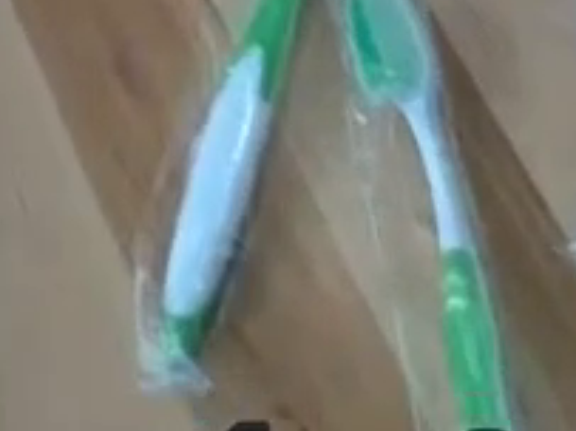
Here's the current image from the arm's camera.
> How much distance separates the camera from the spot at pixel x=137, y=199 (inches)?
It's 8.3in away.
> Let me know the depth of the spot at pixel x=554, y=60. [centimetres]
About 21.3cm from the camera.
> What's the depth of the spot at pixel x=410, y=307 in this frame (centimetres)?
It's 19.5cm away.
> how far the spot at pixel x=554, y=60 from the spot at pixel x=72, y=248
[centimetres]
Somewhere around 11.7cm.
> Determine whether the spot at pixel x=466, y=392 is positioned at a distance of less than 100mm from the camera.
no
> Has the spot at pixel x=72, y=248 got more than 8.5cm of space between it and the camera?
yes
